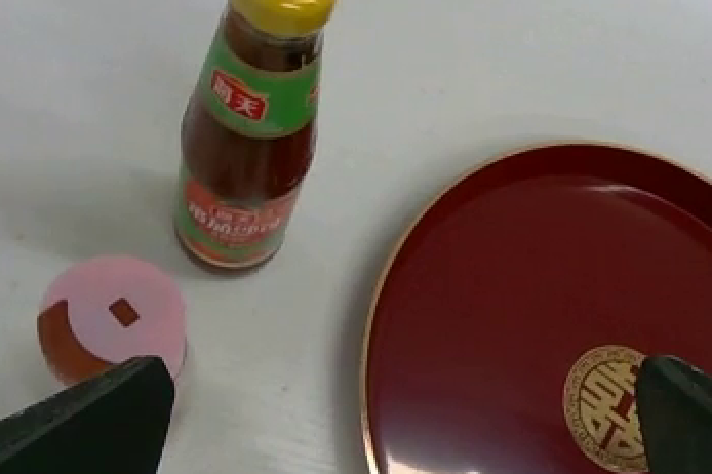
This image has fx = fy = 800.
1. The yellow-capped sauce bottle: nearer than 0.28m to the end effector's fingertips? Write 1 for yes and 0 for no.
1
